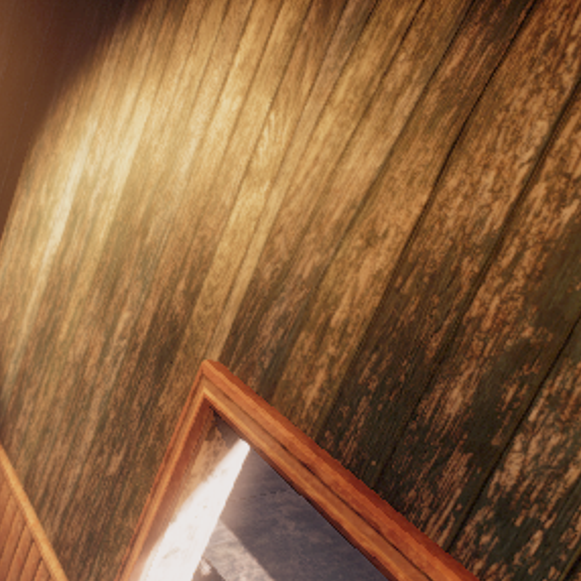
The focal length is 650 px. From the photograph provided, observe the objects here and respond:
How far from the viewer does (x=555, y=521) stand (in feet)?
4.95

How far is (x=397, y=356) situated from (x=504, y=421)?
1.26 feet

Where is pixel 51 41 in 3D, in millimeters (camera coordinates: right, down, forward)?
(-1678, -1698, 4623)

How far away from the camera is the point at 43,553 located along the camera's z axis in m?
3.20

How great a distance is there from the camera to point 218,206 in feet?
9.13

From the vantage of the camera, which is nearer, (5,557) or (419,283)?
(419,283)

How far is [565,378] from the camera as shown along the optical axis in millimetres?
1582

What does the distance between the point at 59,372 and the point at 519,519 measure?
9.06 feet

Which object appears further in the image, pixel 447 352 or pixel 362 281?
pixel 362 281

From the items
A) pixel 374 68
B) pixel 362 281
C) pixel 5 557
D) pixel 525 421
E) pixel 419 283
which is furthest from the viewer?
pixel 5 557

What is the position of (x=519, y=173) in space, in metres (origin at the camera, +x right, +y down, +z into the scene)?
(0.58, -0.29, 1.81)

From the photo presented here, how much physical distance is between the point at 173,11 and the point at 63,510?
2.63m

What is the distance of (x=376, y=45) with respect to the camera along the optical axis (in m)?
2.31

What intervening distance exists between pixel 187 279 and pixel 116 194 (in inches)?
37.7

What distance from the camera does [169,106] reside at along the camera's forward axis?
10.7 ft

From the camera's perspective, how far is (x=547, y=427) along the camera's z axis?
1579 mm

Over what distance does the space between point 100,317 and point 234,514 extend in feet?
19.6

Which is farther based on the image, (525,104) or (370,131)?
(370,131)

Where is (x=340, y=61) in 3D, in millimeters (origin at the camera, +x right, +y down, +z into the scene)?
(157, -777, 2428)

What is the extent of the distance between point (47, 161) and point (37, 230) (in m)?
0.48

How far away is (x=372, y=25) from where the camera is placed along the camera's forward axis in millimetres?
2350

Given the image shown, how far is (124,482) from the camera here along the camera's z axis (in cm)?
285

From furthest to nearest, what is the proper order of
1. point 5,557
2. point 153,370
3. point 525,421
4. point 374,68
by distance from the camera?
point 5,557
point 153,370
point 374,68
point 525,421
